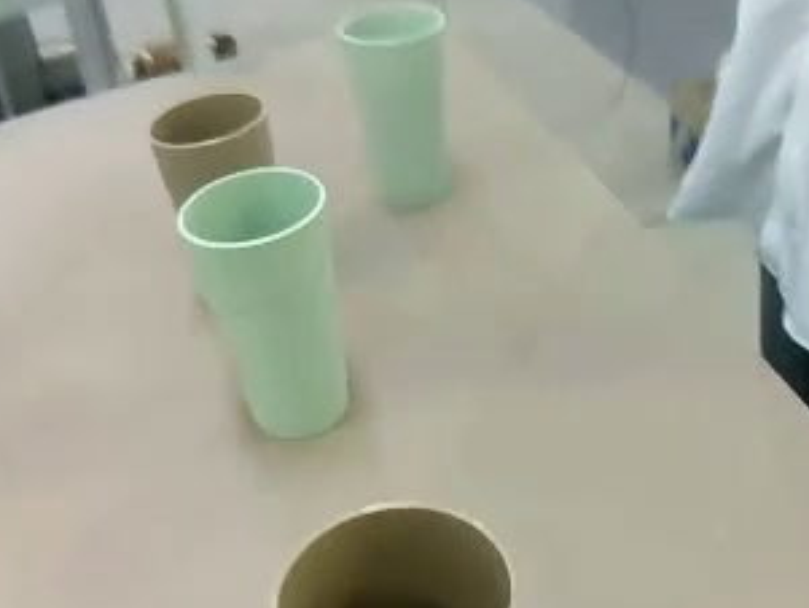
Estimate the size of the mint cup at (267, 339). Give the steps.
Physical span ~ 17.4 cm
Edge pixels: (246, 169), (280, 436)
Span in the image = sqrt((280 - 246)**2 + (436 - 169)**2) = 269 px
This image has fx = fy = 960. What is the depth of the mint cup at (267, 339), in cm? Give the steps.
Distance = focal length * physical span / span in the image = 960 * 17.4 / 269 = 62.1 cm
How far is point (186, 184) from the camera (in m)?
0.645
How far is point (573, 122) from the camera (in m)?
2.870
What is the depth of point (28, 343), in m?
0.743
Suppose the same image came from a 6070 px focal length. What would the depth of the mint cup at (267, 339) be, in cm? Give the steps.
Distance = focal length * physical span / span in the image = 6070 * 17.4 / 269 = 392.6 cm
